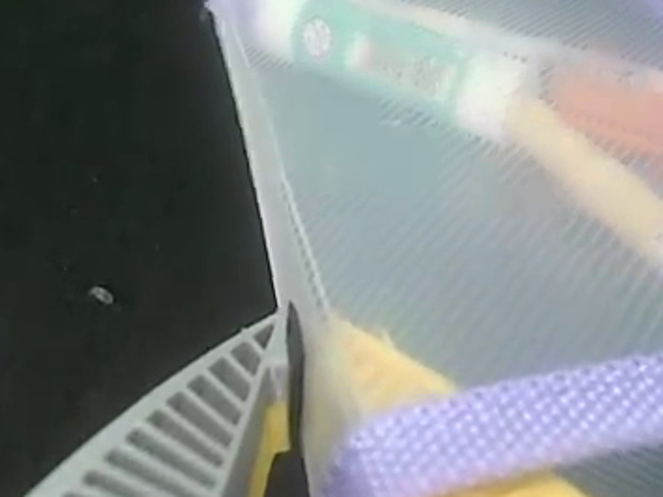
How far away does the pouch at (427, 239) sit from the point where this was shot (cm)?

19.3 cm.

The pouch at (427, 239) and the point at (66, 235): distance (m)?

0.121 m.

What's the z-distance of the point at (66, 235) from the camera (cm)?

26.0 cm.

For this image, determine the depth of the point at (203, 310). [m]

0.265 m.

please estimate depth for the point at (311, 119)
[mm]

214 mm.

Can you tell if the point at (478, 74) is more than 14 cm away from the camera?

Yep.

